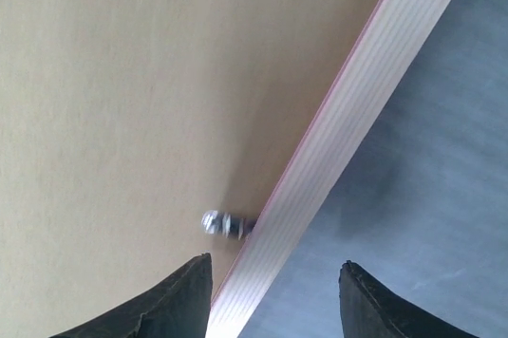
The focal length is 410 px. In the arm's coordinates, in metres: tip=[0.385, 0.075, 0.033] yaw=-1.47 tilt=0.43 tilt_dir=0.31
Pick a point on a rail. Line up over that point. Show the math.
Rail: at (331, 134)
Spot straight below the gripper: (273, 258)
Offset right in the picture ≈ 0.019 m
Offset up in the picture ≈ 0.047 m
Picture right, in the arm's axes = (cos(yaw), sin(yaw)) = (cos(-1.47), sin(-1.47)) = (0.101, -0.995)
Picture up, in the arm's axes = (-sin(yaw), cos(yaw)) = (0.995, 0.101)
Move = offset right × picture right + offset up × picture up = 0.019 × (0.101, -0.995) + 0.047 × (0.995, 0.101) = (0.049, -0.014) m
Goal = tip + move = (0.385, 0.075) + (0.049, -0.014) = (0.434, 0.061) m
Distance to move = √(0.049² + (-0.014)²) = 0.051 m
Lined up before moving (within 0.02 m)? 0.051 ≥ 0.02, so no
